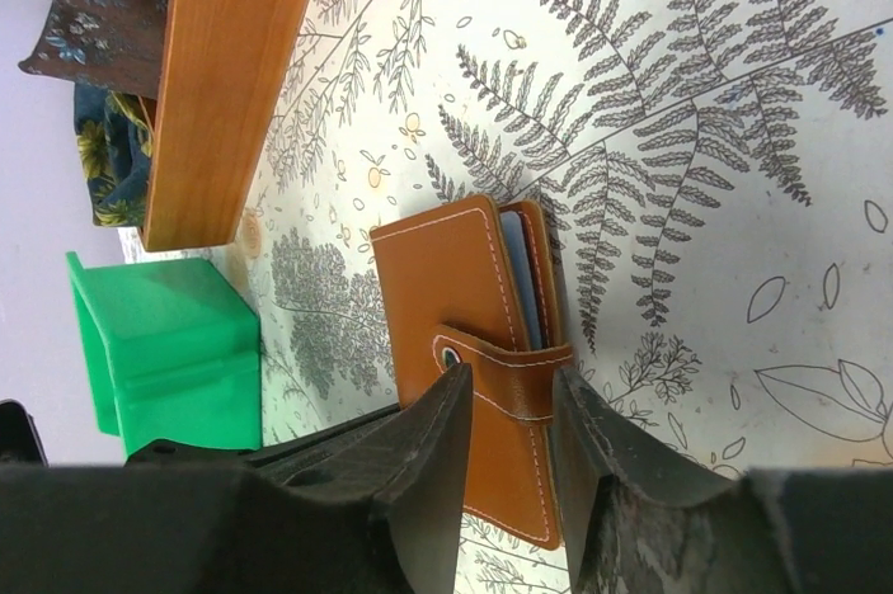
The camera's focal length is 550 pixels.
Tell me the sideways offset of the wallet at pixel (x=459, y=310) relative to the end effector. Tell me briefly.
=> Estimate: 1.6 centimeters left.
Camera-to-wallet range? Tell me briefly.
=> Maybe 16.7 centimeters.
